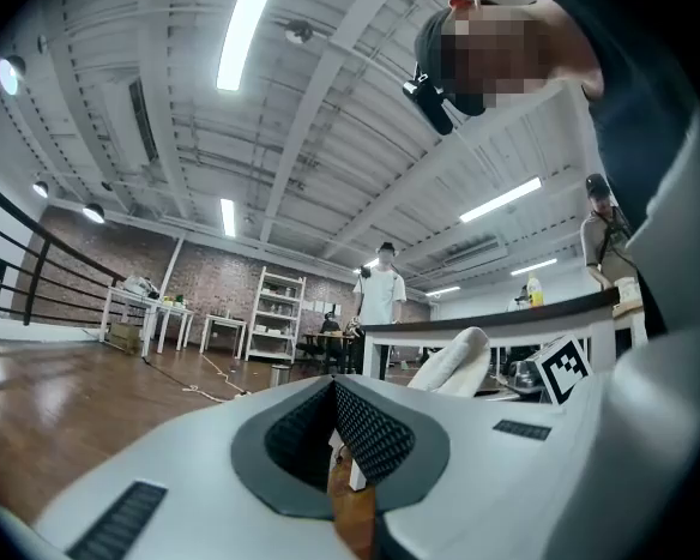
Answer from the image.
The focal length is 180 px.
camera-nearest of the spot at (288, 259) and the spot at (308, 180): The spot at (308, 180).
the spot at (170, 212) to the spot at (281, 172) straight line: 3.46 m.
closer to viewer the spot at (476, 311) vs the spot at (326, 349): The spot at (326, 349).
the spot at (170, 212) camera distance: 3.02 m.
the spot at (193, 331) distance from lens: 3.11 m.
